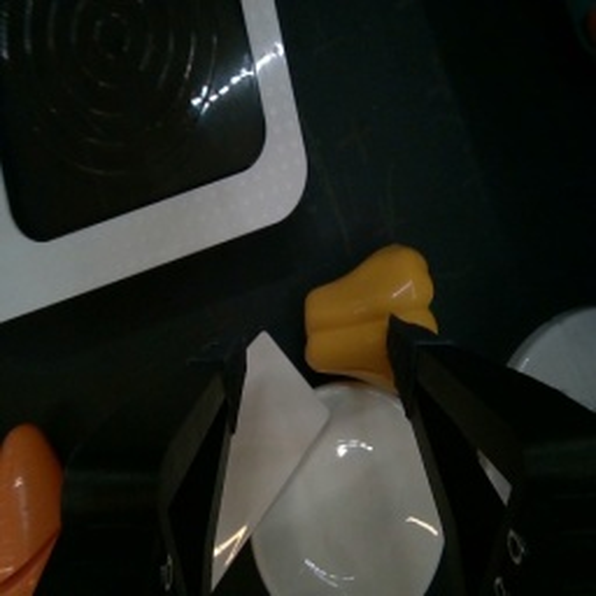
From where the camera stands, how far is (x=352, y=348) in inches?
6.01

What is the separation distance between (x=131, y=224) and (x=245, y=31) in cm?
8.1

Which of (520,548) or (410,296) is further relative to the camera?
(410,296)

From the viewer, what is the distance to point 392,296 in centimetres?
14.8

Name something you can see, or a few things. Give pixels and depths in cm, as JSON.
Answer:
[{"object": "squash", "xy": [373, 315], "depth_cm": 15.0}, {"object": "orange carrot", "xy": [26, 524], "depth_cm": 15.6}, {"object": "black worktop", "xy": [140, 352], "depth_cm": 17.6}, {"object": "stove", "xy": [145, 124], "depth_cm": 15.8}]

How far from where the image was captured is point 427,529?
6.73 inches

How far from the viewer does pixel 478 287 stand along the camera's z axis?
0.186 meters

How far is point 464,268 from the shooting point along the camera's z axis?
0.611 feet

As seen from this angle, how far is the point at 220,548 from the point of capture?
6.27 inches

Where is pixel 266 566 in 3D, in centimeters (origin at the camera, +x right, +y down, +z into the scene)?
(-1.5, 9.3, 16.6)

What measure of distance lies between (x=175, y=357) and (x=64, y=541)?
0.360ft

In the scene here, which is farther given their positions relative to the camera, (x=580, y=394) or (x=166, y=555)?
(x=580, y=394)

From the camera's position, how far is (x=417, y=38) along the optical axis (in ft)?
0.607

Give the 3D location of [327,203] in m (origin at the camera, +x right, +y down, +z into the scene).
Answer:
(0.014, -0.035, 0.183)

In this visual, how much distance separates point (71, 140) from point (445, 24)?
0.605ft

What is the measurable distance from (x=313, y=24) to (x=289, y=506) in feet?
0.580

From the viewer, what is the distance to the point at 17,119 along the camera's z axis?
0.154 meters

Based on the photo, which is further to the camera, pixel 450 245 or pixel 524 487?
pixel 450 245
